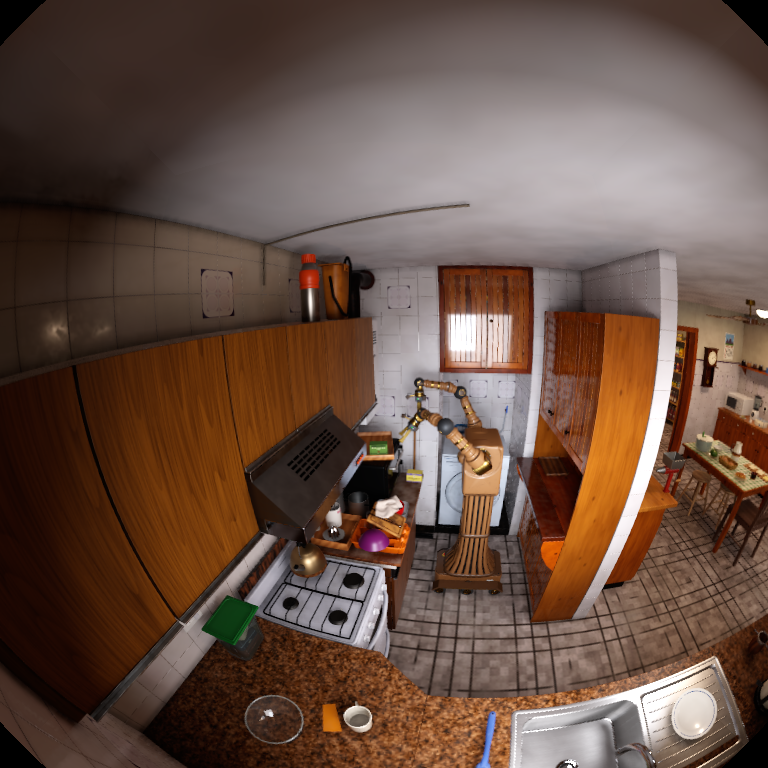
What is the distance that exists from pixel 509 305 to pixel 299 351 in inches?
69.89

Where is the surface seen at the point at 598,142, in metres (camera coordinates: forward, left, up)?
(0.367, -0.422, 0.476)

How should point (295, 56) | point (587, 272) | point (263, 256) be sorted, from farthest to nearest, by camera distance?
point (587, 272) > point (263, 256) > point (295, 56)

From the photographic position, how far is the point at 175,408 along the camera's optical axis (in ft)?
1.654

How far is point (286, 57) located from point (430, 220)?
926 millimetres

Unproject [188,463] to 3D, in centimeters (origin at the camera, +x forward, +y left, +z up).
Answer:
(53.1, 40.2, -16.3)

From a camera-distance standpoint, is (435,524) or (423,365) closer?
(423,365)

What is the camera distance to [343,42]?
208 mm

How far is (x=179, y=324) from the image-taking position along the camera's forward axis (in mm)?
834

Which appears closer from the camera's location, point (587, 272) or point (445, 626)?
point (445, 626)

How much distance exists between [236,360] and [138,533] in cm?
45.6

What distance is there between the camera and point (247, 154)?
47.0cm

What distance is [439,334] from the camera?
7.831 ft

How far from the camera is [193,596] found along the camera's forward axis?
1.558ft

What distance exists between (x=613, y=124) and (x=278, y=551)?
74.79 inches

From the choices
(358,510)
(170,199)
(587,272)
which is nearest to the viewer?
(170,199)

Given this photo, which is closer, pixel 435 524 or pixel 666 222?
pixel 666 222

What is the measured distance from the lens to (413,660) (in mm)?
1440

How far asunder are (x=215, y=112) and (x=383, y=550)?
173.3 centimetres

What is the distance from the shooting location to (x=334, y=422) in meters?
1.224

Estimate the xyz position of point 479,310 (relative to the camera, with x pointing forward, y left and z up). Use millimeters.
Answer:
(2238, -731, 562)

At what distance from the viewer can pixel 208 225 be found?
859 mm

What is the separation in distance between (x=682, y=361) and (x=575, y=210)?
6735mm
